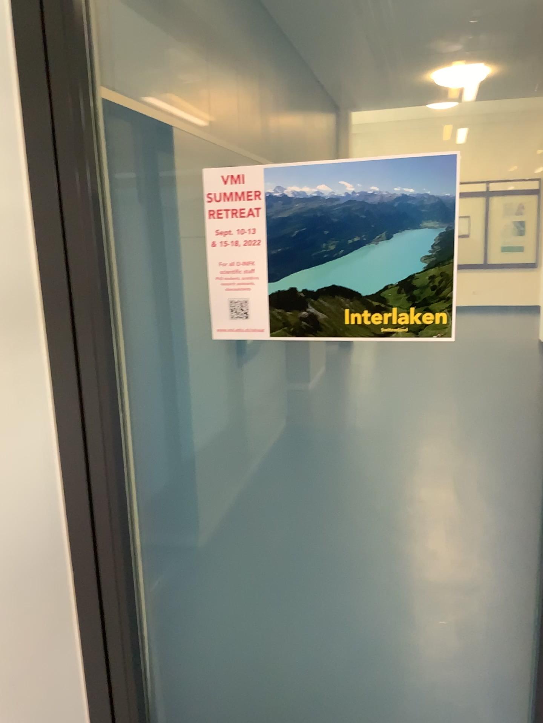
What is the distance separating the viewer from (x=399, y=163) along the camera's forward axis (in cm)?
97

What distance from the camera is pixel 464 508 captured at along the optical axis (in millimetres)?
3484

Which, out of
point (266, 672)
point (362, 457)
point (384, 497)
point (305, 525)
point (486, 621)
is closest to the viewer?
point (266, 672)

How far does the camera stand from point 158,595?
9.01ft

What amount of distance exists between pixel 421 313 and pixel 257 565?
7.40 feet

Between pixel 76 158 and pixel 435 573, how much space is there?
2.51 metres

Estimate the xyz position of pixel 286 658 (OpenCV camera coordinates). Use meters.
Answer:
(0.06, 1.15, 2.29)

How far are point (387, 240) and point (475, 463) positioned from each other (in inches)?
138

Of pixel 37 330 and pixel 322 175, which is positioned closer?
pixel 322 175

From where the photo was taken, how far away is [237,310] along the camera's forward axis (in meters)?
1.08

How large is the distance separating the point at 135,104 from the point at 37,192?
1472mm

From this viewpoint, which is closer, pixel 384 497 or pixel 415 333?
pixel 415 333

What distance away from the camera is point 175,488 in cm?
313

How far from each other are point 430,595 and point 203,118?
2.56 metres

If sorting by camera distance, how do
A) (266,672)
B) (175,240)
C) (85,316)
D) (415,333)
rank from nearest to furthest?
(415,333)
(85,316)
(266,672)
(175,240)

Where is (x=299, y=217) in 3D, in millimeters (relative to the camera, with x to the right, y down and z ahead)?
(50, -229, 1019)

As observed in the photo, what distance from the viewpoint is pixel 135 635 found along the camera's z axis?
1.24 meters

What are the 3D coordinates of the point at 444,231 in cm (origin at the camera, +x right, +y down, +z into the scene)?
(27, -19, 95)

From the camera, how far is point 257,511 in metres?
3.54

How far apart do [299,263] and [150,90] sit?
73.4 inches

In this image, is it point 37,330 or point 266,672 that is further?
point 266,672

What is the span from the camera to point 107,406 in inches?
46.1

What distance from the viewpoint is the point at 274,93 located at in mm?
4488
